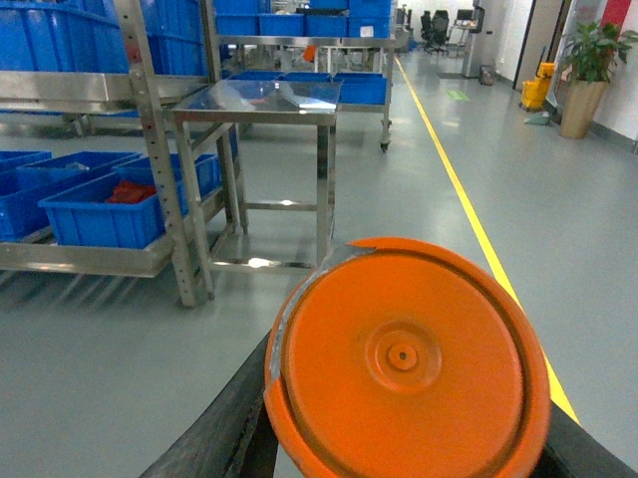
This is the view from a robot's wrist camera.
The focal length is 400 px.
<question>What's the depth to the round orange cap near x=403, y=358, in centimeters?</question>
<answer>Somewhere near 6.7cm.</answer>
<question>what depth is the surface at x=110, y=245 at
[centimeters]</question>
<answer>The depth is 136.8cm.</answer>
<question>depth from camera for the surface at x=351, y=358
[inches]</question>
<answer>2.7in.</answer>
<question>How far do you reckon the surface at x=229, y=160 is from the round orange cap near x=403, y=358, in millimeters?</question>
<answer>They're about 1983mm apart.</answer>
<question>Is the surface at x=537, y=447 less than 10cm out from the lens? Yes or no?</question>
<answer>Yes.</answer>
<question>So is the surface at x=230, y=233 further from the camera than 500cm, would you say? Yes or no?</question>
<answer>No.</answer>
